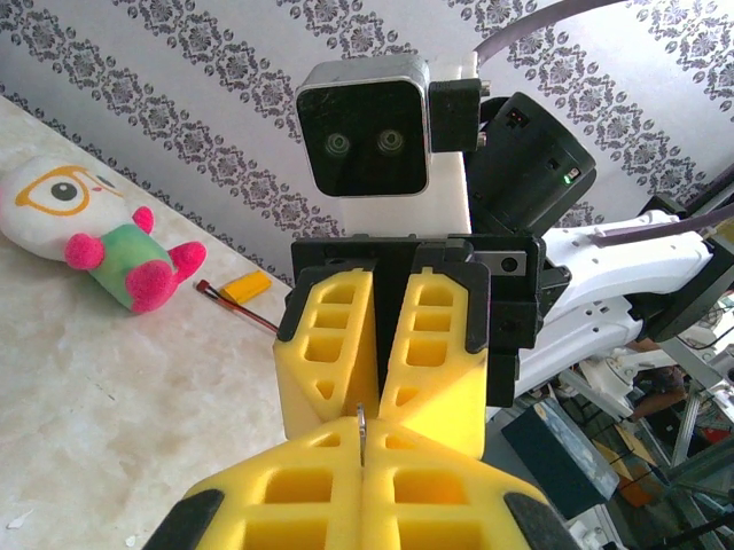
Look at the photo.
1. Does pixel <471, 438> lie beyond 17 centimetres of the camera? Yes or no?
No
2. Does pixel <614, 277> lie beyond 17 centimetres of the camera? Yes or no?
Yes
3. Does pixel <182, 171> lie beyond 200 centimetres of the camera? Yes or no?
No
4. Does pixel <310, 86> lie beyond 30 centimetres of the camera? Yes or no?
No
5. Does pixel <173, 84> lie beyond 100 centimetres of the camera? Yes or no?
No
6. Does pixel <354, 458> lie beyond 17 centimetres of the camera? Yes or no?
No
